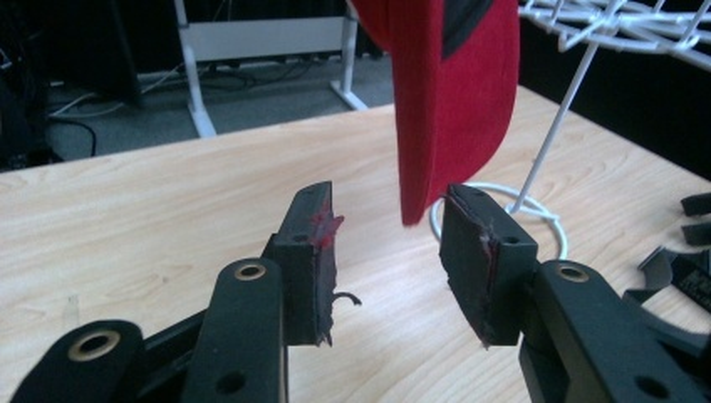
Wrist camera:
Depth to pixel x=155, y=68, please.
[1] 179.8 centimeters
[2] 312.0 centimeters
1
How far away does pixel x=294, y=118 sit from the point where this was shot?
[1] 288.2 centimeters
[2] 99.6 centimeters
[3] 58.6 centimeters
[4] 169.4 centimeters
4
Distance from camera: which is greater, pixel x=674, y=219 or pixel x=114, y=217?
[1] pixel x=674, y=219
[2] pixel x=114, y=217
1
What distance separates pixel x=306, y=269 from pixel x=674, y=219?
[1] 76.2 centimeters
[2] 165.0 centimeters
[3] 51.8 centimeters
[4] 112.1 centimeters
3
